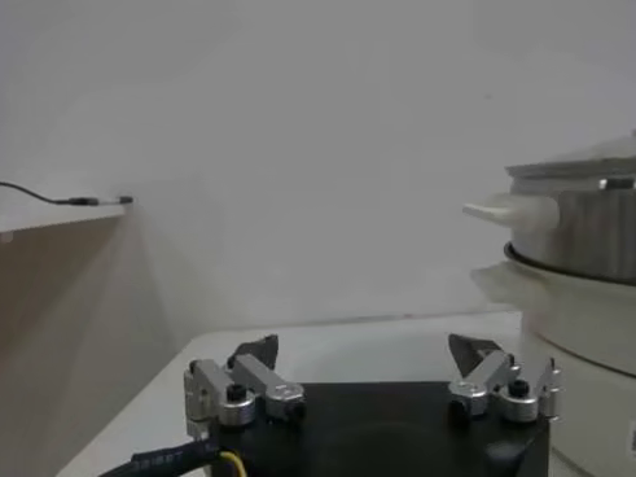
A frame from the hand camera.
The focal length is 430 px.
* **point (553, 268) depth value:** 28.2 centimeters.
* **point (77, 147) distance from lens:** 66.5 centimeters.
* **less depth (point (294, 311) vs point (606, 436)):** Point (606, 436).
